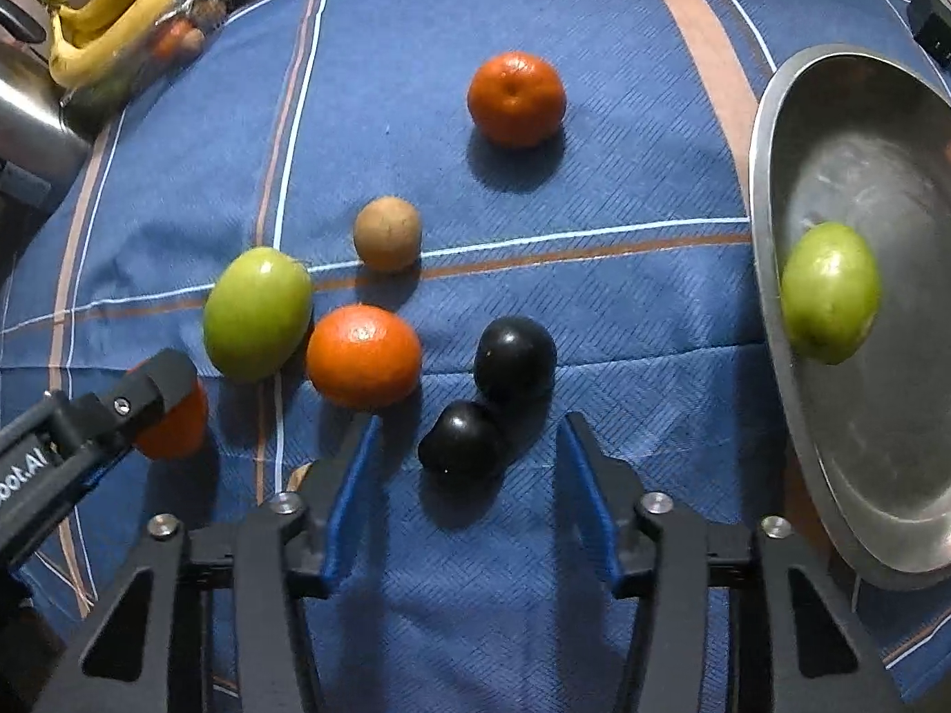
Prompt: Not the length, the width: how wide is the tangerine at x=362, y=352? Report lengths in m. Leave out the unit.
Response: 0.036

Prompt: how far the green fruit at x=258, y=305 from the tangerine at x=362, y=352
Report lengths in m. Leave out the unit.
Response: 0.043

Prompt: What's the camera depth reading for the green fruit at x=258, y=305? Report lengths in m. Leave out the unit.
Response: 0.131

